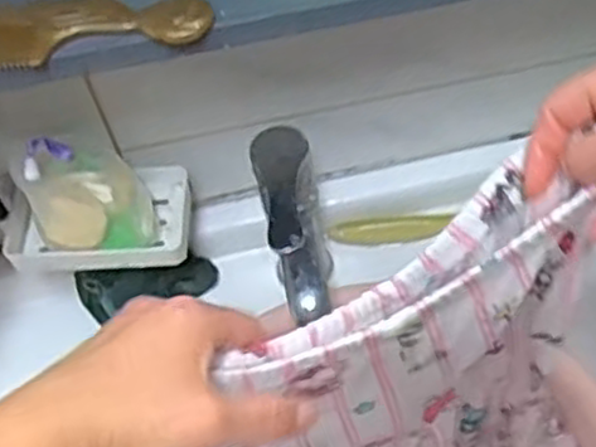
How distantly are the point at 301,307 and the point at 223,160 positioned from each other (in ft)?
0.609

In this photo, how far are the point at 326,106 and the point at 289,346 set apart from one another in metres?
0.342

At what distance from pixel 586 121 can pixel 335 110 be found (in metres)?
0.348

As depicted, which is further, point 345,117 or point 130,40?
point 345,117

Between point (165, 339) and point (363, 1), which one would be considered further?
point (363, 1)

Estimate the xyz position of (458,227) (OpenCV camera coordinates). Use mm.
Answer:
(81, 2, 429)

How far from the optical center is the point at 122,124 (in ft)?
2.234

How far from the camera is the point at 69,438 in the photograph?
1.079 ft

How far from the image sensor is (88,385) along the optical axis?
1.129 feet

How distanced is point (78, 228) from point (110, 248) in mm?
25

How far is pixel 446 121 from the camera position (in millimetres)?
716

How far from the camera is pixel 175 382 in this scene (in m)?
0.354

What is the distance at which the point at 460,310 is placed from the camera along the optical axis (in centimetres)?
43.4

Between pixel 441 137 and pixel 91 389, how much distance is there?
1.472 ft

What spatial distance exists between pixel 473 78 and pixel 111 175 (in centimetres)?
29.8

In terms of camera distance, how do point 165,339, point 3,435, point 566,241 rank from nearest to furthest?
point 3,435 → point 165,339 → point 566,241

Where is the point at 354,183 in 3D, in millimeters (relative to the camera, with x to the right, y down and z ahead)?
(48, -34, 719)

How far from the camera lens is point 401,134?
0.722 m

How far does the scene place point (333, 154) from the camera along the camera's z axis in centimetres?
72.6

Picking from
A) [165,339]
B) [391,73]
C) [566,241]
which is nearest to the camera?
[165,339]

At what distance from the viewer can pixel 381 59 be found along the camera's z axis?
0.704 metres

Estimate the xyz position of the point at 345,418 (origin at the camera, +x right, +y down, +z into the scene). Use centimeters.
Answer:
(2.8, 11.2, 49.0)
